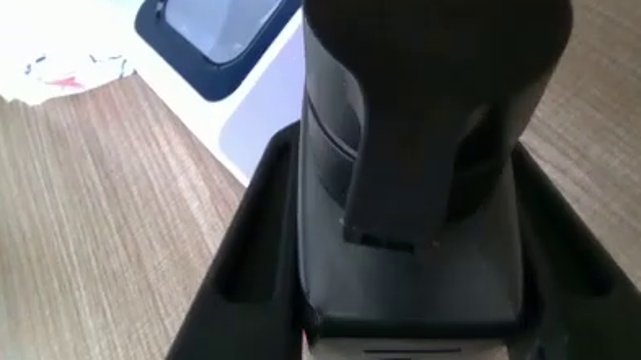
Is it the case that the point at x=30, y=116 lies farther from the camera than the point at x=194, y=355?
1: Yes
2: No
1
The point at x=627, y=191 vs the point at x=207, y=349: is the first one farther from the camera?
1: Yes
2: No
1
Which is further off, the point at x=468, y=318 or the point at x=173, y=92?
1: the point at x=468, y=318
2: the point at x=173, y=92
2
